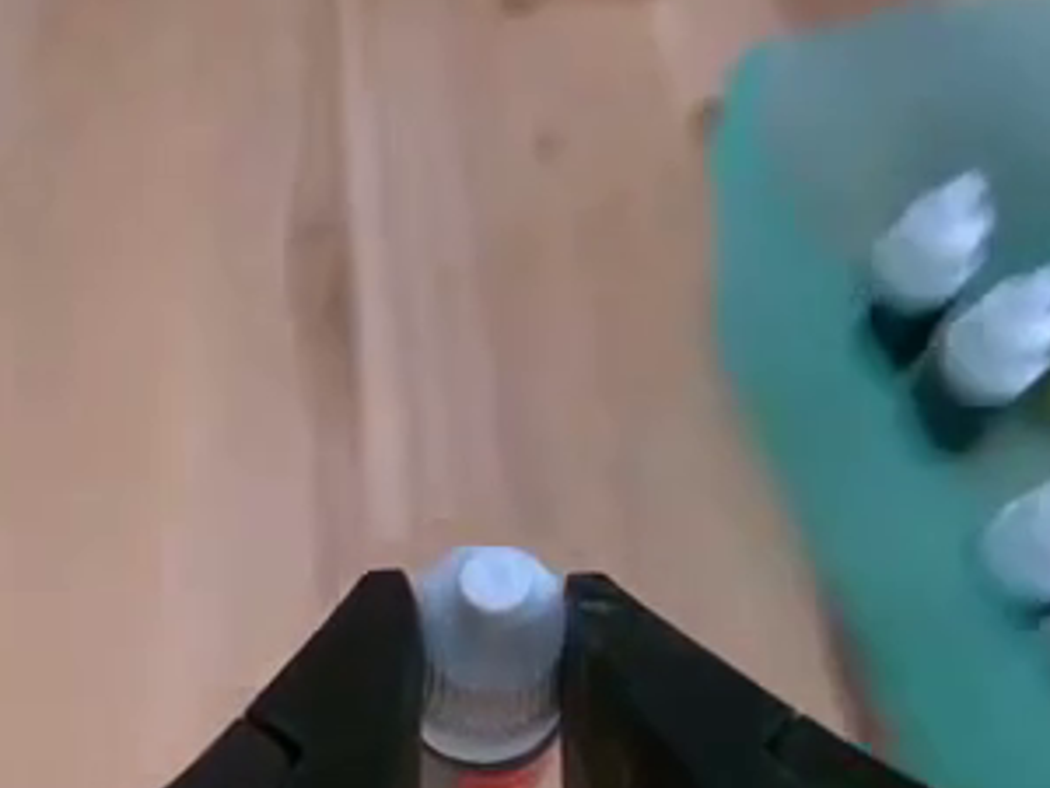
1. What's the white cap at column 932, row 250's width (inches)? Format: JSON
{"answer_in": 0.7}
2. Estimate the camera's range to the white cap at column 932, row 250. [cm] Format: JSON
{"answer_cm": 21.4}
